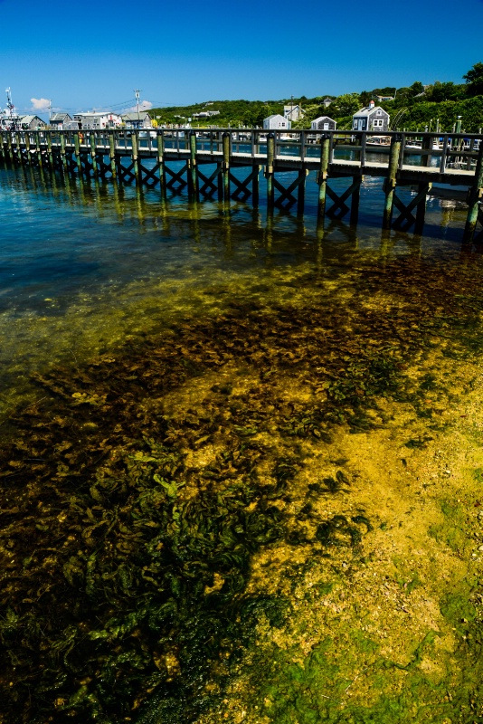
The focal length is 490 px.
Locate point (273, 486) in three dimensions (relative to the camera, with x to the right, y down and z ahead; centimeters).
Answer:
(37, 143, 569)

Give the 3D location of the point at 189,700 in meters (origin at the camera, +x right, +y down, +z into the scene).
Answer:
(-0.37, 2.42, 3.54)

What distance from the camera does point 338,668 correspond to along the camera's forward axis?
146 inches

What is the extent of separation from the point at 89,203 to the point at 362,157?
16319 millimetres

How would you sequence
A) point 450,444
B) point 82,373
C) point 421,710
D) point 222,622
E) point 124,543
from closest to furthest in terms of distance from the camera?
point 421,710, point 222,622, point 124,543, point 450,444, point 82,373

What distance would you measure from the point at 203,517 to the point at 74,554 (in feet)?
4.37

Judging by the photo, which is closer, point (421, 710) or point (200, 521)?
point (421, 710)

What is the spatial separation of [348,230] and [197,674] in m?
18.2

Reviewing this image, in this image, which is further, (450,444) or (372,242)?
(372,242)

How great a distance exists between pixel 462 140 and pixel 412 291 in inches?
1131

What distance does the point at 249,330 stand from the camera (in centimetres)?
1006

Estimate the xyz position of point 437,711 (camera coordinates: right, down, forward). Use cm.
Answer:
(135, 241, 340)

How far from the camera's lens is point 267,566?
4.66 meters

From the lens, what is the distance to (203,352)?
360 inches

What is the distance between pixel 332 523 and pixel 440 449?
2007mm

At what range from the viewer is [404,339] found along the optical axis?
9.55 metres

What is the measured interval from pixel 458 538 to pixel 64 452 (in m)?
4.74

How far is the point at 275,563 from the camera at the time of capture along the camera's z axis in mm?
4699

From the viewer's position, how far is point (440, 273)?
45.1 feet

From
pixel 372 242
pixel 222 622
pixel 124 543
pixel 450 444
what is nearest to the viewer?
pixel 222 622

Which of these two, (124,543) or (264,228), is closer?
(124,543)

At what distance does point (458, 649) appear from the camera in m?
3.79

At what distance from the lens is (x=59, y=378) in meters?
8.26
